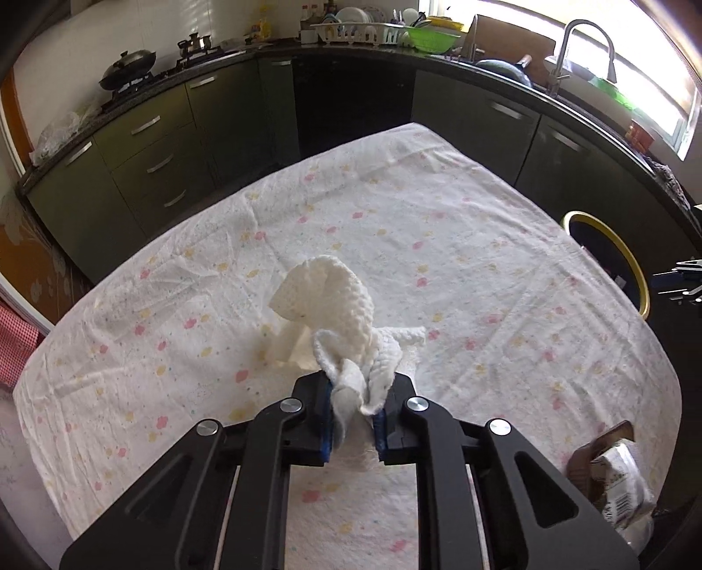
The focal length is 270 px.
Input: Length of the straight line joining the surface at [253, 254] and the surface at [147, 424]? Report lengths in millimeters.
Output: Approx. 156mm.
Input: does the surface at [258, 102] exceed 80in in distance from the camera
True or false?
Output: False.
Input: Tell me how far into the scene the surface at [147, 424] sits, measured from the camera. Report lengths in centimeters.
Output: Approx. 12.8cm.
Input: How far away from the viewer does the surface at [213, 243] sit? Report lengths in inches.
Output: Approx. 7.7in.
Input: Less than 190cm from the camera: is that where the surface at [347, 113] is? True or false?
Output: True.
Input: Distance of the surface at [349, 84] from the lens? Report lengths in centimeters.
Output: Approx. 79.3cm.
